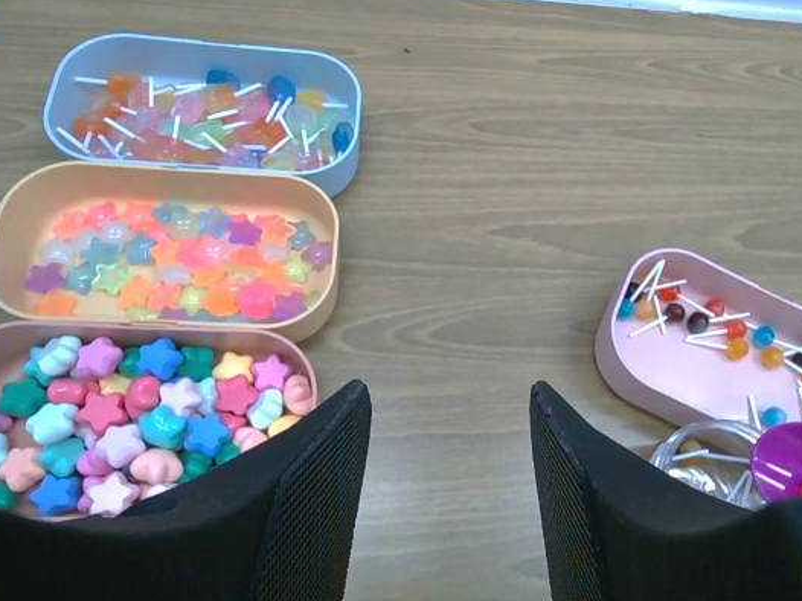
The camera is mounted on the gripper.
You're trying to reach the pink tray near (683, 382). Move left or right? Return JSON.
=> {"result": "right"}
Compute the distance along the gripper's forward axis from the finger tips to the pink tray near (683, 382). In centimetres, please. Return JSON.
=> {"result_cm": 14.3}
